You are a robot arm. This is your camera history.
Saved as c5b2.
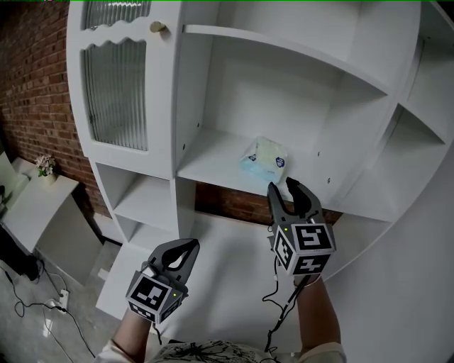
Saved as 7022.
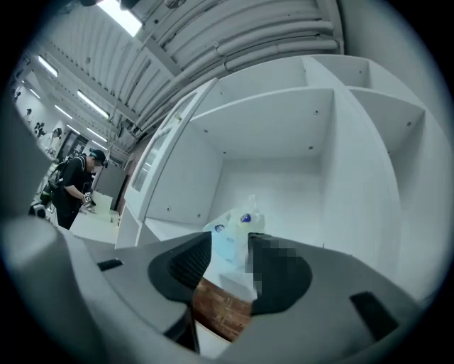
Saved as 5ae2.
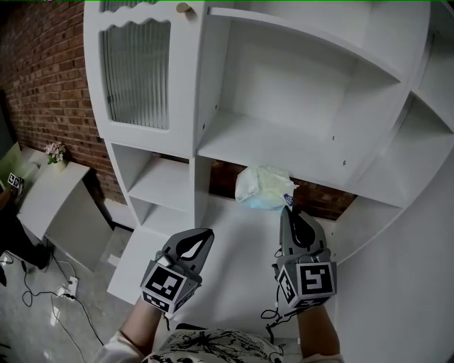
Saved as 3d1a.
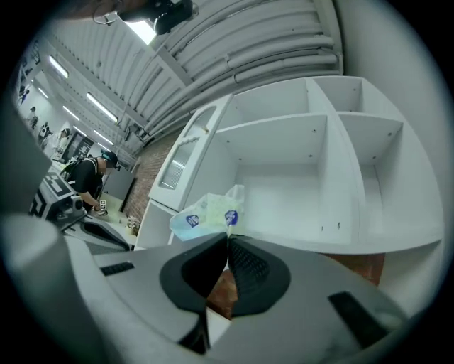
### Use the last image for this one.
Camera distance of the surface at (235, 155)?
The camera is separated from the surface at (235, 155) by 50.1 cm.

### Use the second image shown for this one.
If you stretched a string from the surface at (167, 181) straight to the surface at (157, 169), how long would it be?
As the crow flies, the surface at (167, 181) to the surface at (157, 169) is 4.0 cm.

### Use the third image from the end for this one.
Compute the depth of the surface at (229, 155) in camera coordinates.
The camera is separated from the surface at (229, 155) by 44.1 cm.

